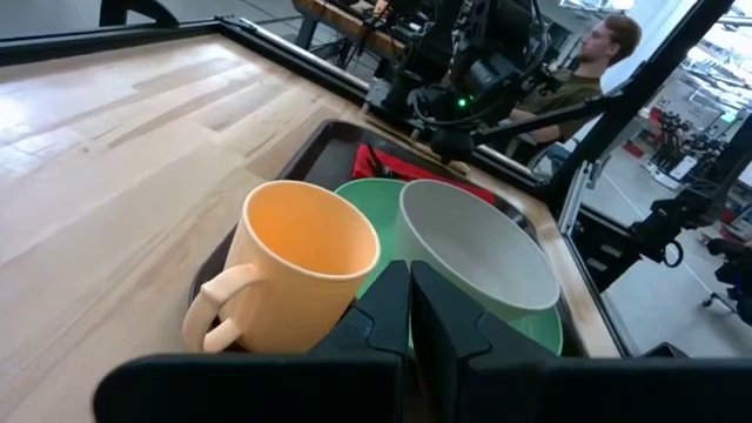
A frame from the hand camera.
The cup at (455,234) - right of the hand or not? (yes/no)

yes

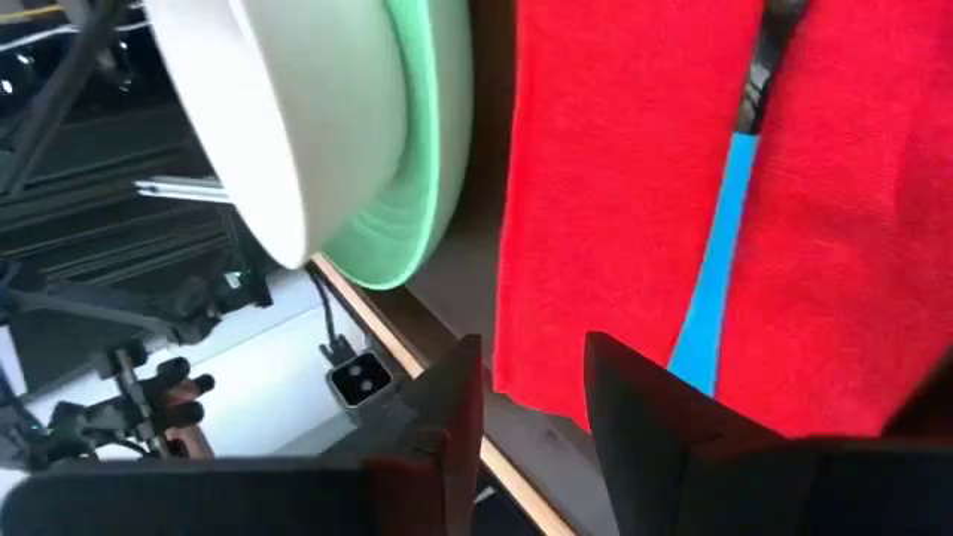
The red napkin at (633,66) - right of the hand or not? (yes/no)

yes

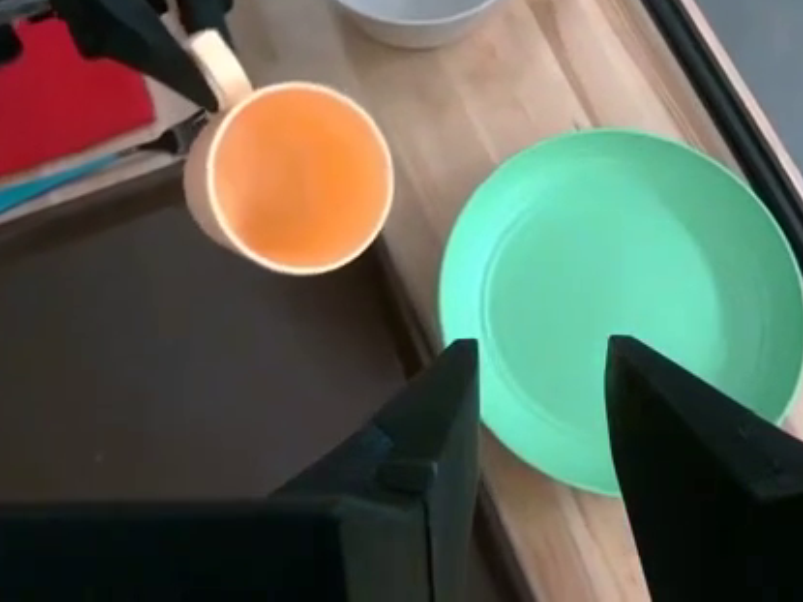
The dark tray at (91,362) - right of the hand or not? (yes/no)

no

